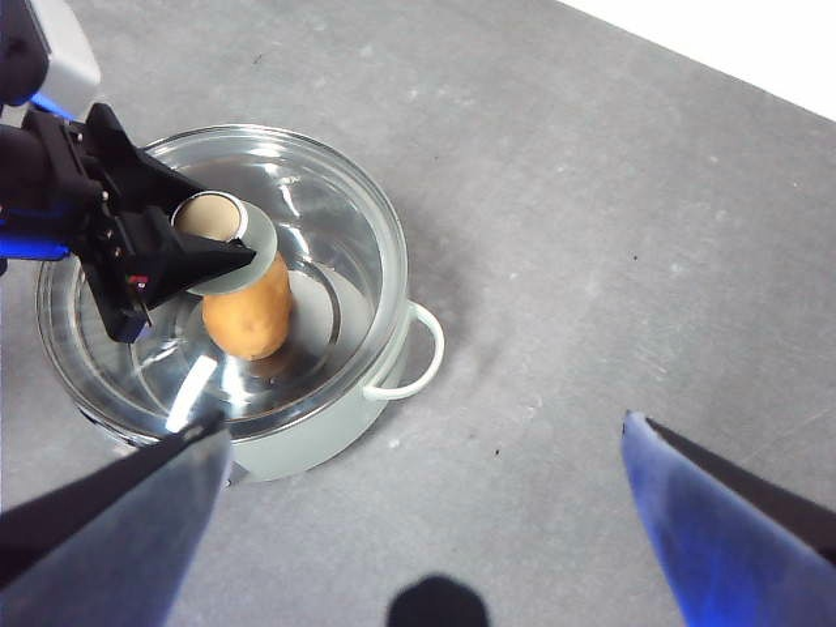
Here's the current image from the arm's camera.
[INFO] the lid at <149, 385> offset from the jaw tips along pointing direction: 28 cm.
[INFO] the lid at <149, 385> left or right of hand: Left.
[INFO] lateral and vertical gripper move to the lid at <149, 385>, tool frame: Left by 21 cm; down by 14 cm.
